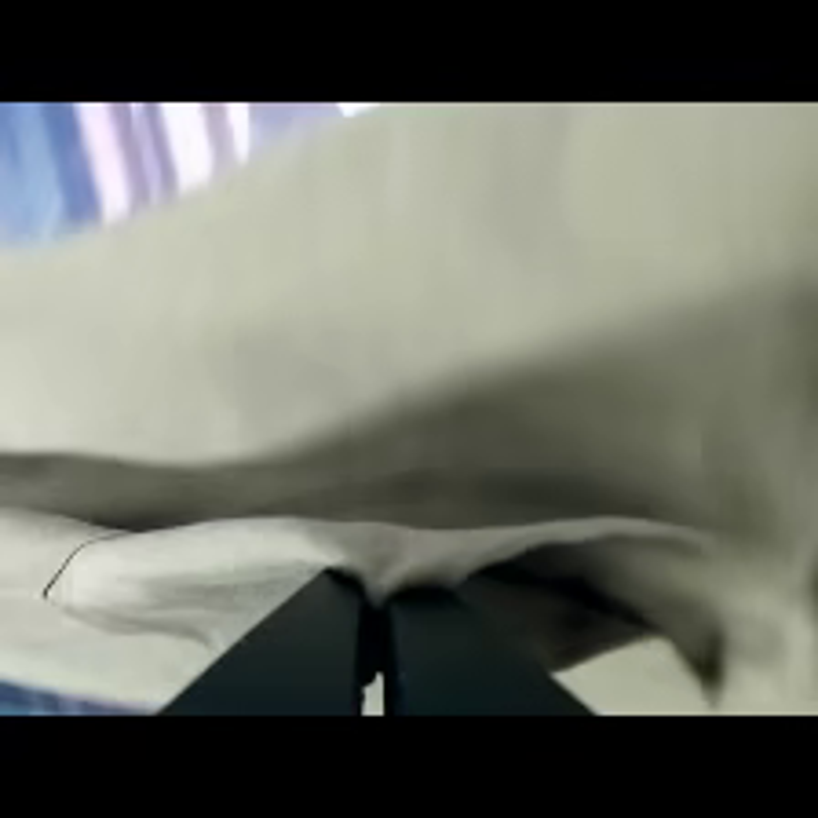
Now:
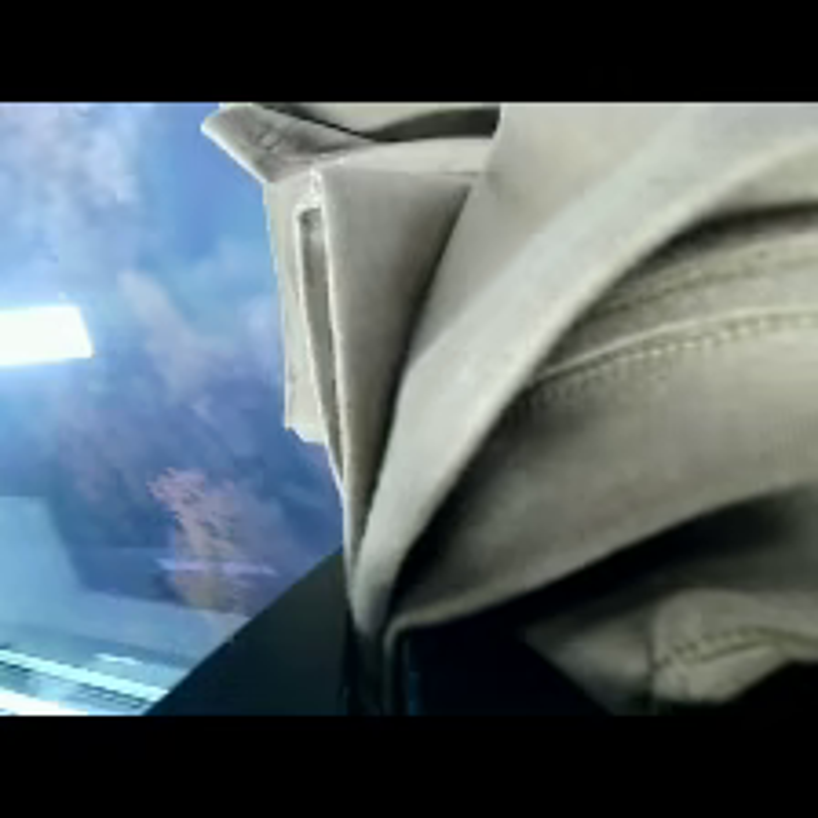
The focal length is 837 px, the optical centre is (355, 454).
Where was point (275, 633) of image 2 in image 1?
on the gripper
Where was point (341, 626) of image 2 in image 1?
on the gripper
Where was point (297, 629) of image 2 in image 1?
on the gripper
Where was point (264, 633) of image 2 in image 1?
on the gripper
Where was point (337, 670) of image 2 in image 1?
on the gripper
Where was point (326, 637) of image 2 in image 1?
on the gripper
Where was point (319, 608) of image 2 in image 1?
on the gripper
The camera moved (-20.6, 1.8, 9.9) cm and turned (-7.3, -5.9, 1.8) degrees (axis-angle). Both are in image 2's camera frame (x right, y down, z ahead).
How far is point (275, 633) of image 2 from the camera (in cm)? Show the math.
Same point in image 1: it moves with the camera, so can't triangulate
Estimated depth ~ 12.1 cm
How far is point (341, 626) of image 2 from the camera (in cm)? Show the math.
Same point in image 1: it moves with the camera, so can't triangulate
Estimated depth ~ 12.6 cm
